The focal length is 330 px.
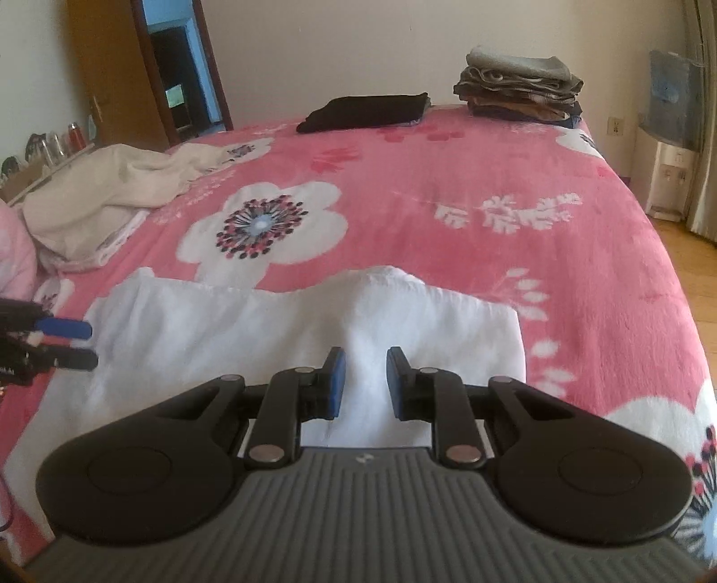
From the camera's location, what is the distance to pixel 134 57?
1563mm

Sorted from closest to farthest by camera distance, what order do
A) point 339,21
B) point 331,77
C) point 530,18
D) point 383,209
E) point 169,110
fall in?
point 383,209 → point 530,18 → point 339,21 → point 331,77 → point 169,110

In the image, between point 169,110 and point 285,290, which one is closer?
point 285,290

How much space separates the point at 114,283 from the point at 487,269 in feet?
1.465

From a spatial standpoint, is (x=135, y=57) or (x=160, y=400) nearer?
(x=160, y=400)

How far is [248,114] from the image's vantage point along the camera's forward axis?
1.833 metres

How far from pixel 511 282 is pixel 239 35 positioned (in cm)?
205.0

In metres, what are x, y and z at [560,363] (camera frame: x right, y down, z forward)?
(0.124, 0.053, 0.180)

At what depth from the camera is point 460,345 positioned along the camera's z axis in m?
0.191

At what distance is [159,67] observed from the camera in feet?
6.002

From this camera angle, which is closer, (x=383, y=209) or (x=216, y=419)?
(x=216, y=419)

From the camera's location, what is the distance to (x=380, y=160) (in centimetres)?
50.7

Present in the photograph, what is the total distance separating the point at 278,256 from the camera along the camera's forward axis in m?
0.342

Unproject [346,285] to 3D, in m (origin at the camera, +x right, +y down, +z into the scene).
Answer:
(-0.012, 0.004, 0.228)

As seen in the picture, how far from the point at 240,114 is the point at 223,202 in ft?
5.728

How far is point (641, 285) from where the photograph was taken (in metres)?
0.206

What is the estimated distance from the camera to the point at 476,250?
282mm

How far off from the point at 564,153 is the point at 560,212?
0.200 metres

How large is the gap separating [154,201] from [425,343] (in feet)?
1.893

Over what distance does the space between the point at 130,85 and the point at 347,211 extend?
2378 mm

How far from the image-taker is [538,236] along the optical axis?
27.8 centimetres

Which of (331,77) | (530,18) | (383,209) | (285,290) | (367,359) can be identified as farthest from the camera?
(331,77)

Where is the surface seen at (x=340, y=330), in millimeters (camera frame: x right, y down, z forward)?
(-15, 31, 206)
